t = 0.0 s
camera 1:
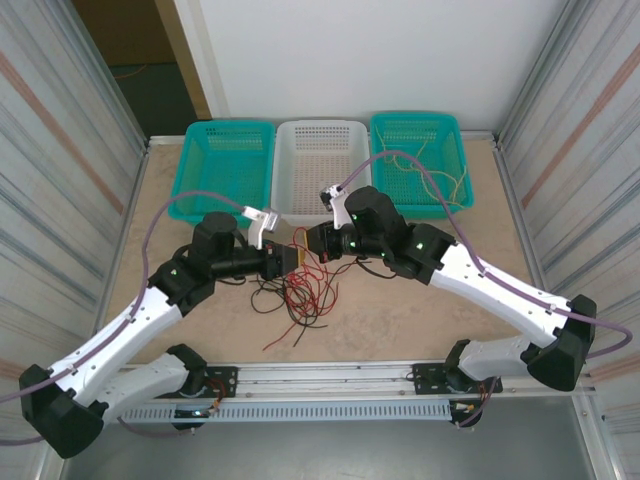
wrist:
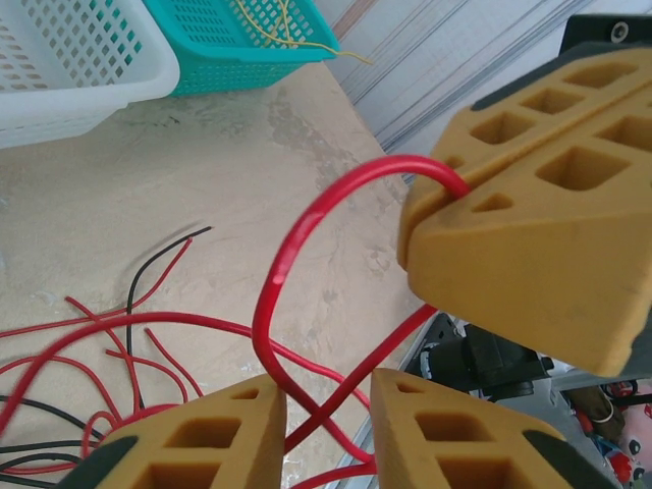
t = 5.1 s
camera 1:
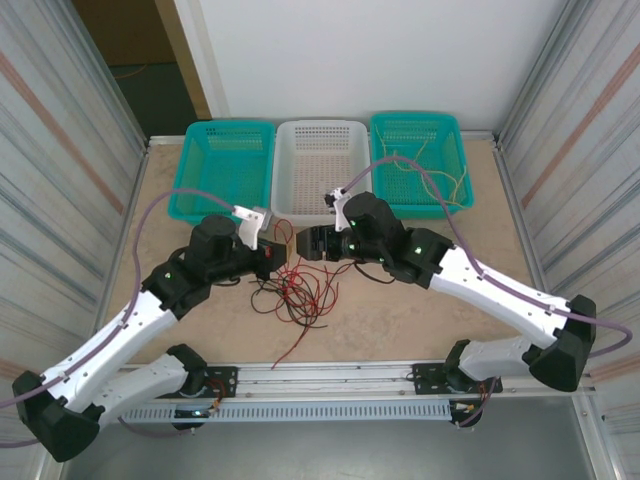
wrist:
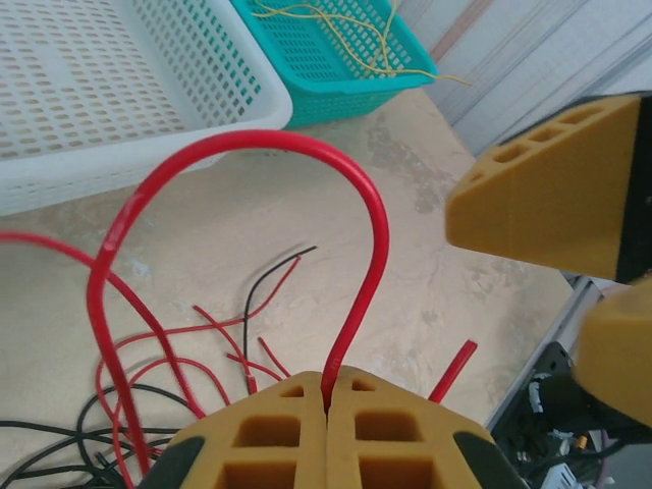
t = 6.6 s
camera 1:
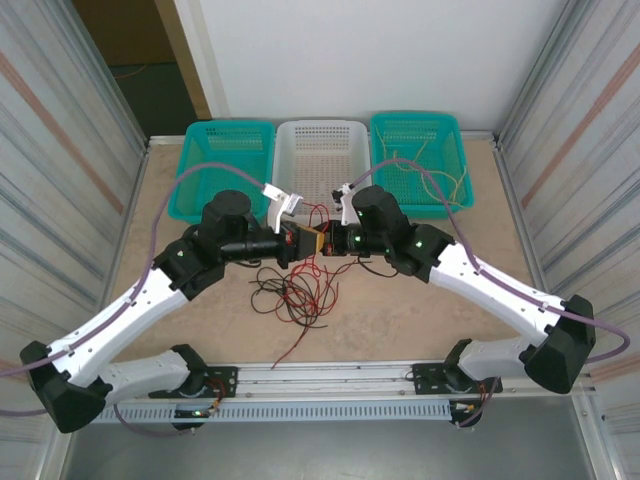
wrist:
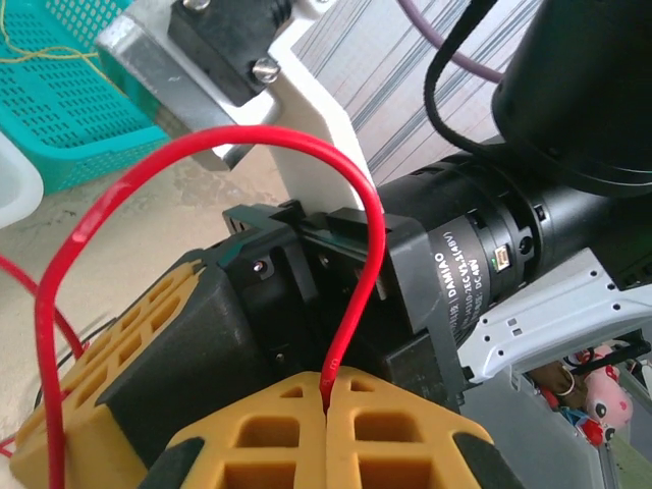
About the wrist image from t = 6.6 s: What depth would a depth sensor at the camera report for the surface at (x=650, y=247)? Maybe 14.4 cm.
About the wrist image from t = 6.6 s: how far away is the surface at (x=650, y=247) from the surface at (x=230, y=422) That's roughly 15.9 cm.
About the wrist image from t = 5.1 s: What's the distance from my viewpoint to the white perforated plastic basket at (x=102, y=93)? That's 36.9 cm.
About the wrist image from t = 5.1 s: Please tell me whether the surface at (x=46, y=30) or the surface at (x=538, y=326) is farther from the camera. The surface at (x=538, y=326) lies farther out.
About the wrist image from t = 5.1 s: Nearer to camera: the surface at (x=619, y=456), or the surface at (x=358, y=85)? Closer: the surface at (x=358, y=85)
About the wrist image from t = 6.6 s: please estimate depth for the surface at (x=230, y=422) About 6.8 cm from the camera.
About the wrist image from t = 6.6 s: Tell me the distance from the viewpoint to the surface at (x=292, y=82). Roughly 9.2 cm.
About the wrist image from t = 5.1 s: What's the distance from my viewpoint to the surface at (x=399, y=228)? About 50.0 cm.
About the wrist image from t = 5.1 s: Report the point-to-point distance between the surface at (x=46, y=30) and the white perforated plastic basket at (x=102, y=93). That's roughly 8.1 cm.
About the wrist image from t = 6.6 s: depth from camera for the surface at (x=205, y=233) Depth: 51.2 cm.
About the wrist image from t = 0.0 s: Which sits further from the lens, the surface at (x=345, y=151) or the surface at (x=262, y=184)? The surface at (x=345, y=151) sits farther back.
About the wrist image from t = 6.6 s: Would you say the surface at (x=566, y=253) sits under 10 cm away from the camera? no
